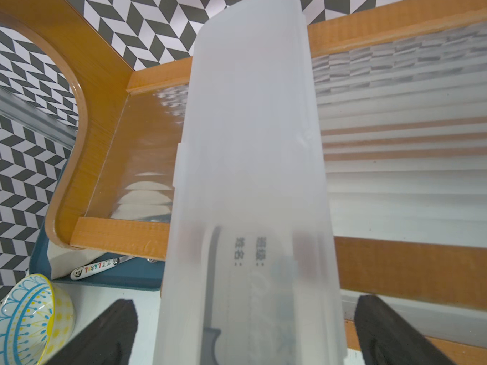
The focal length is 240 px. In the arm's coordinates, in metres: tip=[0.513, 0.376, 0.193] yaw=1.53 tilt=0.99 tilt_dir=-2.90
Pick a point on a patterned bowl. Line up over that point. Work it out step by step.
Patterned bowl: at (29, 323)
Going straight down, the gripper lands at: (245, 303)
Error right in the image ≈ -0.385 m
Error up in the image ≈ -0.033 m
Image right, in the arm's axes = (cos(yaw), sin(yaw)) = (cos(1.53), sin(1.53)) = (0.041, 0.999)
Image up, in the arm's axes = (-sin(yaw), cos(yaw)) = (-0.999, 0.041)
Move = error right × image right + error up × image up = -0.385 × (0.041, 0.999) + (-0.033) × (-0.999, 0.041) = (0.017, -0.386) m
Target = tip + move = (0.513, 0.376) + (0.017, -0.386) = (0.530, -0.010) m
Length of the move = √(0.017² + (-0.386)²) = 0.386 m
Lined up to begin with (within 0.02 m)? 0.386 ≥ 0.02, so no
